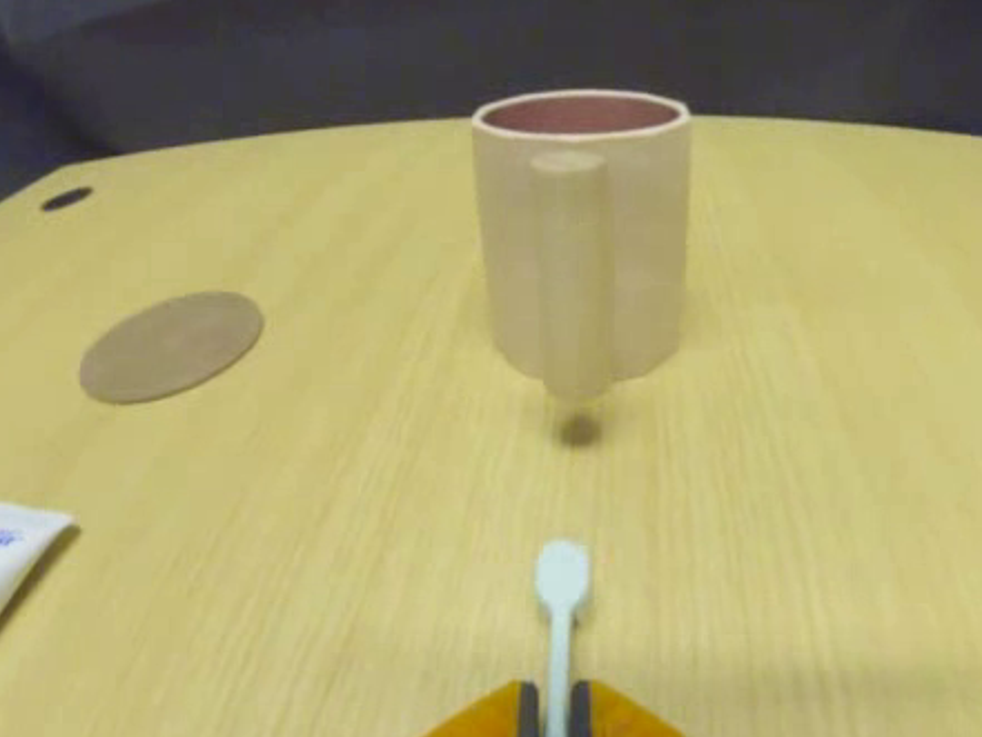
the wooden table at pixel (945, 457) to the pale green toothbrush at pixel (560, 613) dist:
14 cm.
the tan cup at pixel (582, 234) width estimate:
7 cm.
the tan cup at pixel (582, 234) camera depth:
19 cm.
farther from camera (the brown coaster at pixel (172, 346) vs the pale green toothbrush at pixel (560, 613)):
The brown coaster.
